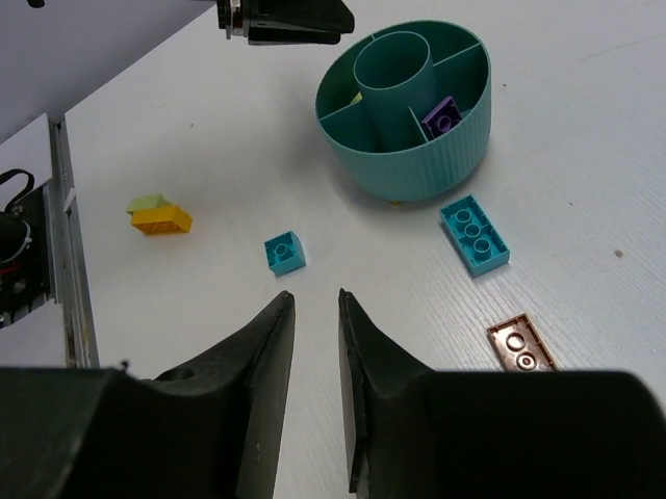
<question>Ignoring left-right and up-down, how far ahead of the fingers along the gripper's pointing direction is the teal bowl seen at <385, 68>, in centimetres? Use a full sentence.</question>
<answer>Along where the gripper points, the separation between its tips and the teal bowl seen at <385, 68> is 26.5 cm.</answer>
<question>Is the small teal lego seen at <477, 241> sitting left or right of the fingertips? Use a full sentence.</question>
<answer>In the photo, the small teal lego seen at <477, 241> is found to the right of the gripper.</answer>
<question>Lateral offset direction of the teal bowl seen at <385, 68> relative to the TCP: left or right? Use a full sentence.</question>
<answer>To grasp the teal bowl seen at <385, 68>, the jaws have to slide right.</answer>
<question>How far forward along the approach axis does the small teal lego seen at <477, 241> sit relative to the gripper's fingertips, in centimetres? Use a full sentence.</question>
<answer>The small teal lego seen at <477, 241> lies ahead of the gripper tips, along the gripper axis, by 14.0 cm.</answer>
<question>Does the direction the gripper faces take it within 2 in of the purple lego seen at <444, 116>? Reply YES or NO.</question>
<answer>NO</answer>
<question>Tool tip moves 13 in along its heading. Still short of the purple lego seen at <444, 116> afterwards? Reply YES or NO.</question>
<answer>NO</answer>
